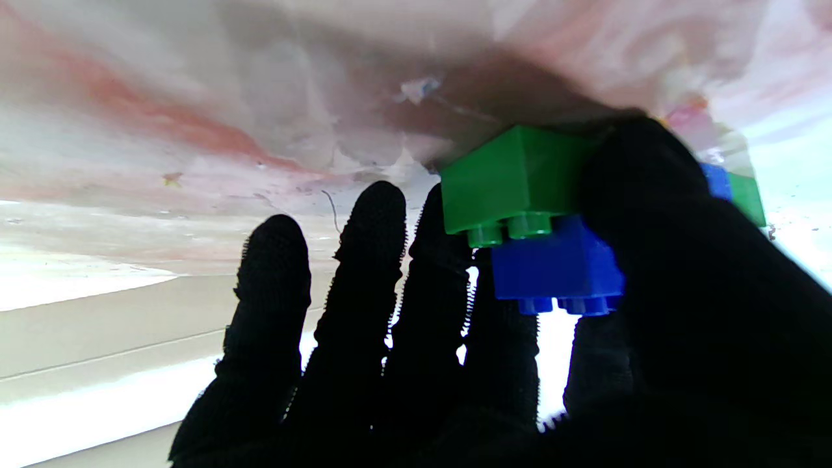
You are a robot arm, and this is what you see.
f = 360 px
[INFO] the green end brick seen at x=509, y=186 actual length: 3 cm
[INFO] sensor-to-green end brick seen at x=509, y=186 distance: 8 cm
